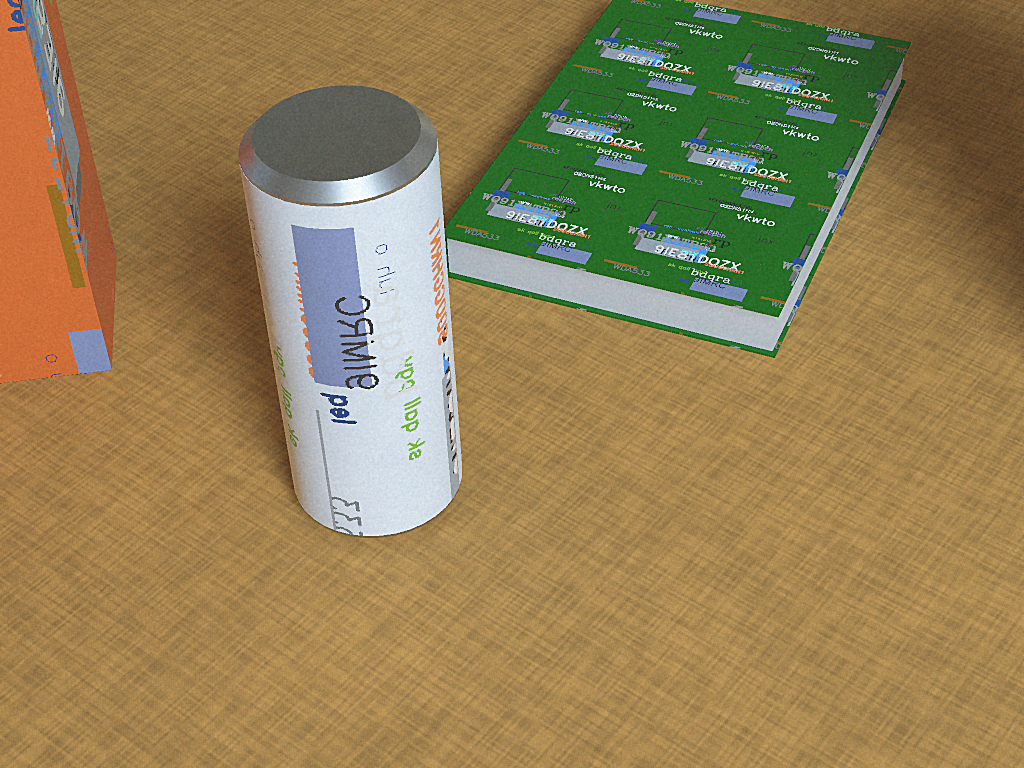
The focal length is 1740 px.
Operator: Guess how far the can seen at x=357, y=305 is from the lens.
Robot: 468 millimetres.
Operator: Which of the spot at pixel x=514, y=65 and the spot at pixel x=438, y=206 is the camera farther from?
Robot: The spot at pixel x=514, y=65.
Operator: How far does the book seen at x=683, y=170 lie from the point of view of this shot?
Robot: 639 millimetres.
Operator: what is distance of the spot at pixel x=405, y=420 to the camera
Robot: 501 millimetres.
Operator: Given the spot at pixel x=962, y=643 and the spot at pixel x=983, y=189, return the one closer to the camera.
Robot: The spot at pixel x=962, y=643.
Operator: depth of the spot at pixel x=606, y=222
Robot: 618 millimetres.
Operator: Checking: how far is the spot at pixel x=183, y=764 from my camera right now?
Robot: 475 millimetres.
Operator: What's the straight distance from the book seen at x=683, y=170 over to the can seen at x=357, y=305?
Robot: 209 millimetres.
